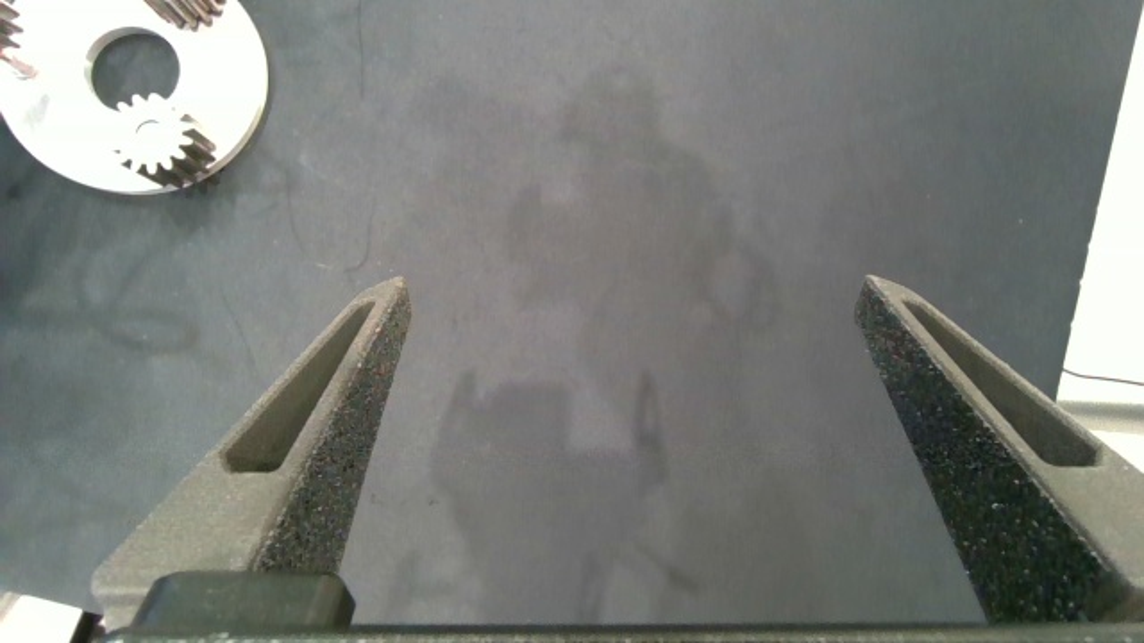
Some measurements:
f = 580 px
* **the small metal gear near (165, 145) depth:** 29.4 cm
